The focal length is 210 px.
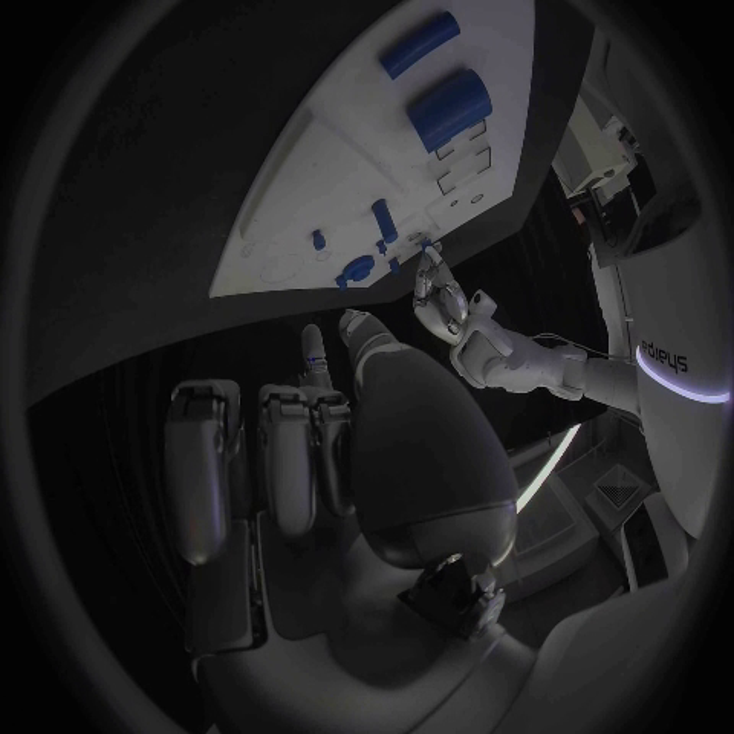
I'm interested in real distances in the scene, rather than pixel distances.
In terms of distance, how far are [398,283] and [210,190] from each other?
0.57 m

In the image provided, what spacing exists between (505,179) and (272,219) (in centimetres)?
34.4

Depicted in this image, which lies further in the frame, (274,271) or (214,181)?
(274,271)

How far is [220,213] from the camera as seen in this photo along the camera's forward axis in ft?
0.45

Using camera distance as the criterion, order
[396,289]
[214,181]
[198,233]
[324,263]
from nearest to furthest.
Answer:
[214,181] < [198,233] < [324,263] < [396,289]

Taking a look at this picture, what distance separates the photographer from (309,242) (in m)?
0.21

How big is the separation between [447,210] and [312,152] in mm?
251

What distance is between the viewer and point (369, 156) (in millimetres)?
144

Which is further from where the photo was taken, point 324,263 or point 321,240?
point 324,263

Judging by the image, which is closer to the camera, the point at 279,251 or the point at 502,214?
the point at 279,251

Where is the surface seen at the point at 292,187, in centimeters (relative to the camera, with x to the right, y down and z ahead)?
(-5.5, -11.3, 13.2)

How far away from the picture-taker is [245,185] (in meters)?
0.13

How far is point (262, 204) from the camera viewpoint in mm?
131

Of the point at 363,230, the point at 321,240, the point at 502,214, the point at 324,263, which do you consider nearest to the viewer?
the point at 321,240

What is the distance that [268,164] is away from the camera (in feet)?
0.38

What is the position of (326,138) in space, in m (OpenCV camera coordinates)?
(-0.024, -0.125, 0.105)

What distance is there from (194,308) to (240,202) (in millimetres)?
164

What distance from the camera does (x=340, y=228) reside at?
21.8 centimetres

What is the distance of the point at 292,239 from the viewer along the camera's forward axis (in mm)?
193

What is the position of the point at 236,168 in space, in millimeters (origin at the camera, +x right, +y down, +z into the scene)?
(-95, -120, 110)

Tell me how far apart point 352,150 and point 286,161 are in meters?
0.05

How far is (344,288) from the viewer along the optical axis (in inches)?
15.11

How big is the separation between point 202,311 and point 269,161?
0.725 feet
